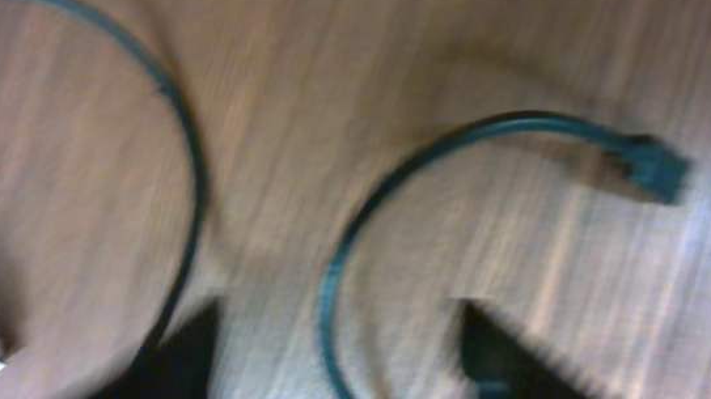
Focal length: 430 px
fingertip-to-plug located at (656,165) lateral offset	4 inches to the right
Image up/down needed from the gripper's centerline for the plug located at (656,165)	Up
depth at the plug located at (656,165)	5 inches
